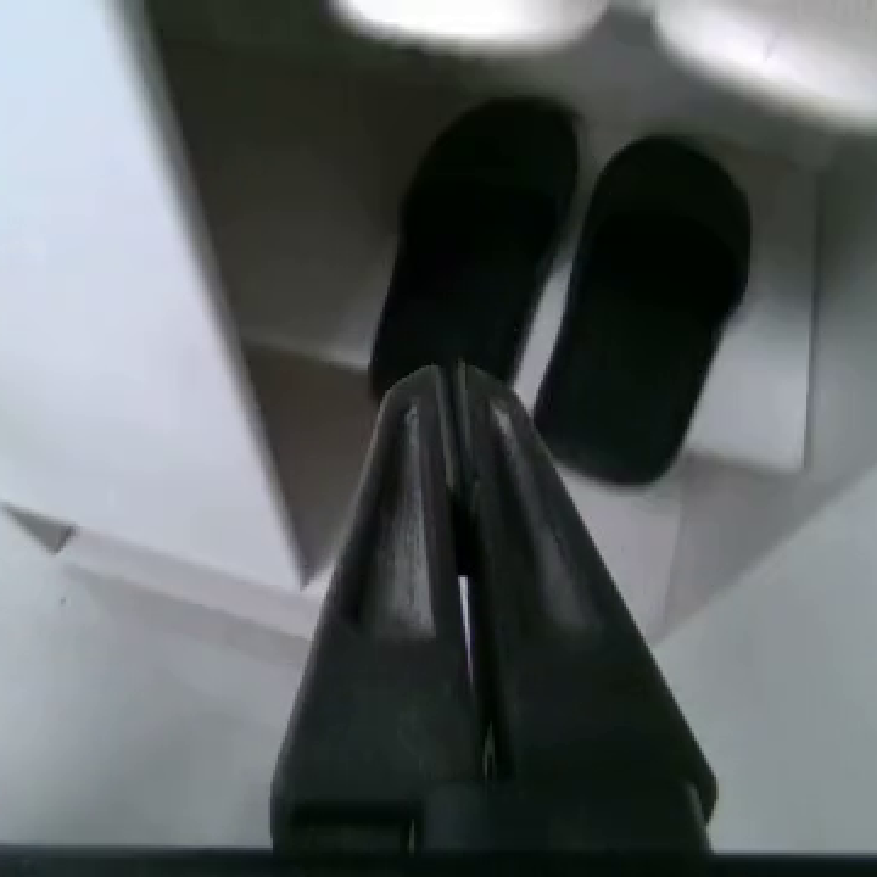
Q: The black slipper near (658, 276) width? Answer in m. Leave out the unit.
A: 0.084
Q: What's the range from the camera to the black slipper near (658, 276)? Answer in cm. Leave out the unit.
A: 44.6
